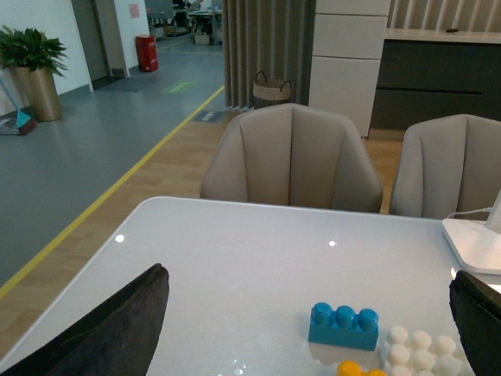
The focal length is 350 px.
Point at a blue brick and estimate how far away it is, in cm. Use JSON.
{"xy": [340, 327], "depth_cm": 47.5}
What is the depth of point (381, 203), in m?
0.899
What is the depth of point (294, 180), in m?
0.951
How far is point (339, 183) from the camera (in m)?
0.922
